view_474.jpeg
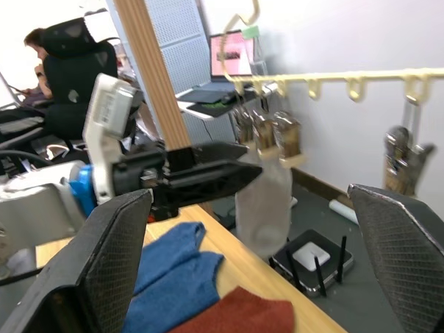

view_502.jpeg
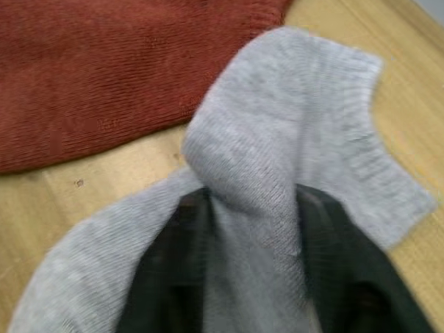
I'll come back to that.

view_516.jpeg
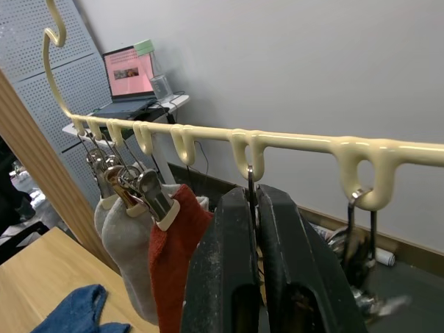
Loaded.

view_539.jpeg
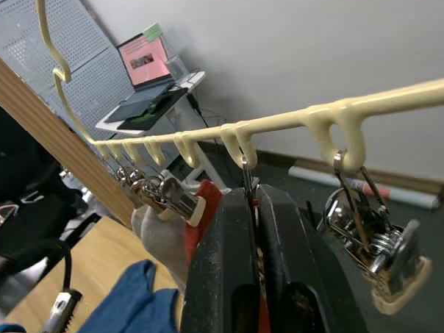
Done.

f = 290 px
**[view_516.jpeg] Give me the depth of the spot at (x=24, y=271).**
497 mm

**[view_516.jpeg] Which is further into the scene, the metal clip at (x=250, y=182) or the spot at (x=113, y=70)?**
The spot at (x=113, y=70)

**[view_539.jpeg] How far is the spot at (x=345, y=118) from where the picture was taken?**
71 mm

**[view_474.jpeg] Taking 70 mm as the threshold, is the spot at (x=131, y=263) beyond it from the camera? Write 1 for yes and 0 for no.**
1

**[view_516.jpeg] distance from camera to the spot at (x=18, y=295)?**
452 mm

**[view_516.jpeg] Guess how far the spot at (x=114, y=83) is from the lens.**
1386 mm

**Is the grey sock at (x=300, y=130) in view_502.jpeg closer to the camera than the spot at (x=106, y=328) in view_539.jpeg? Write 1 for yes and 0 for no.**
1

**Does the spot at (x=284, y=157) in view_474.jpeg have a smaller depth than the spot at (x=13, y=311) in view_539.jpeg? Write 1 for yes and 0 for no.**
1

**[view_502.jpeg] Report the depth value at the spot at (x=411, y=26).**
146 mm

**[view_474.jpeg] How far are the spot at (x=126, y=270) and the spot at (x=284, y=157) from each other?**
181 mm

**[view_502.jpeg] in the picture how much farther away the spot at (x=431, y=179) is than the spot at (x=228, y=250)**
32 mm

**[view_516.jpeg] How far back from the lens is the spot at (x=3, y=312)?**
431 mm

